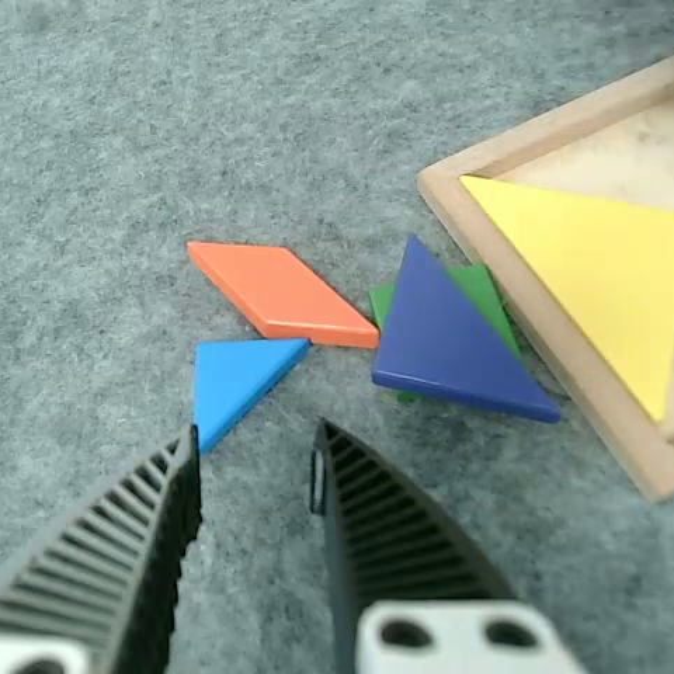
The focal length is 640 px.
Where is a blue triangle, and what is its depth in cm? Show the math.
Pixel: (438, 350)
Edge pixels: (408, 391), (488, 324)
Span in pixels = √((488 - 408)² + (391 - 324)²) = 104 px
Actual span ≈ 2.8 cm
Depth = focal length × actual span / span in pixels = 640 × 2.8 / 104 = 17.2 cm
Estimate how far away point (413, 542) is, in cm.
9.3
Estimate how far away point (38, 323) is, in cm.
19.8
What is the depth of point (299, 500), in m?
0.165
